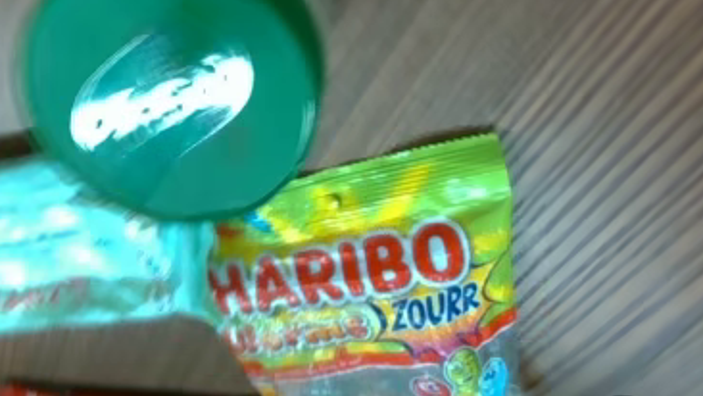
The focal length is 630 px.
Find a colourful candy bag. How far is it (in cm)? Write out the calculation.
Pixel: (358, 275)
Opposite edges: (239, 359), (512, 305)
Span in pixels = √((512 - 239)² + (359 - 305)²) = 278 px
True span ≈ 11.8 cm
Depth = focal length · true span / span in pixels = 630 · 11.8 / 278 = 26.7 cm
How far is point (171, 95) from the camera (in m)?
0.14
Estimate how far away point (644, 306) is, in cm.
26.9
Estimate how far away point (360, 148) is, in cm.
23.6
